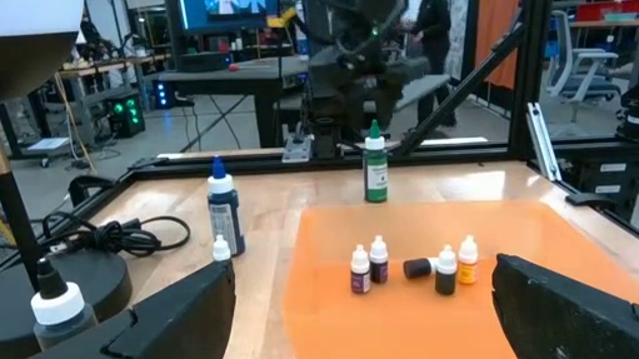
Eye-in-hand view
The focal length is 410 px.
Which is the shorter reach from the fingertips, the blue-topped bottle @ x=224, y=198 or the small dark food coloring bottle @ x=379, y=257? Format: JSON -> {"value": "small dark food coloring bottle"}
